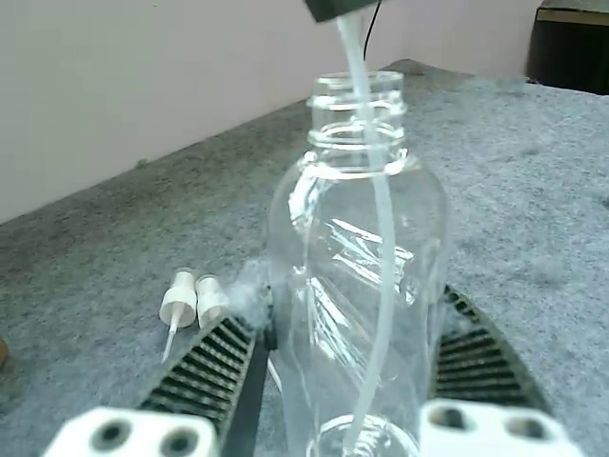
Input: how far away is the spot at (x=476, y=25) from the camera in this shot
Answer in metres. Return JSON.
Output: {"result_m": 0.862}
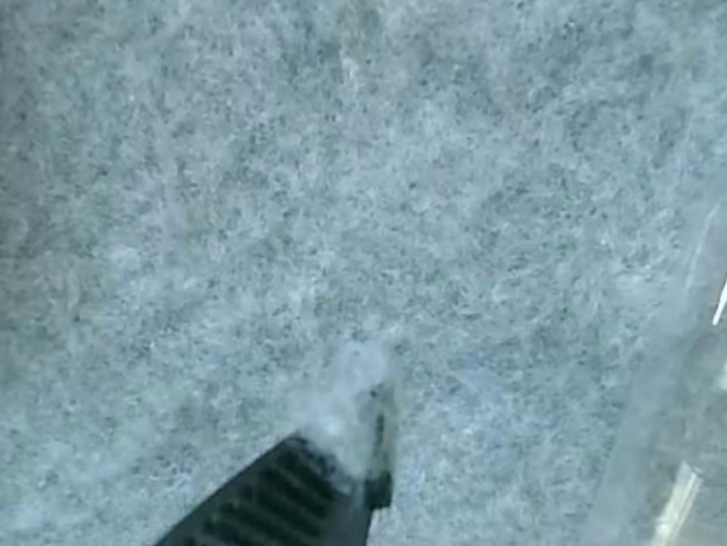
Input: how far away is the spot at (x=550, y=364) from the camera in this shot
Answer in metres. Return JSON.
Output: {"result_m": 0.147}
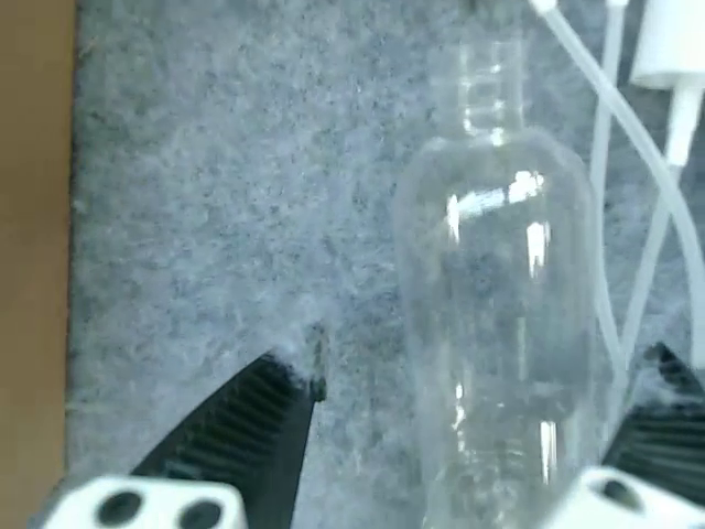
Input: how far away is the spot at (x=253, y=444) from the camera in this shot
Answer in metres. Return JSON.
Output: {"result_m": 0.091}
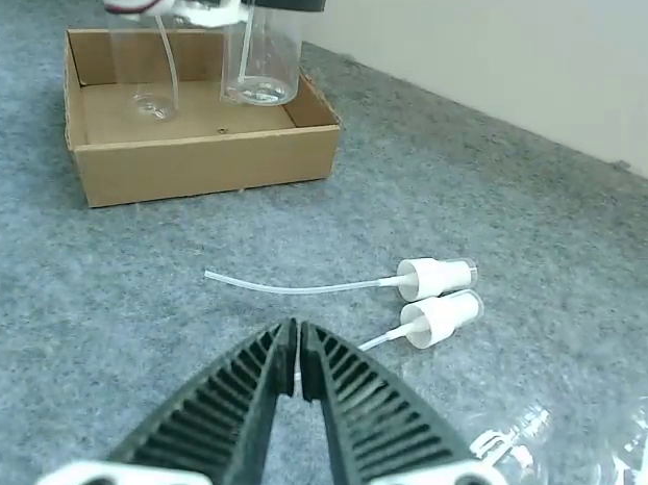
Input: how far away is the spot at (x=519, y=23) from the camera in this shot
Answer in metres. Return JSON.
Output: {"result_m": 0.378}
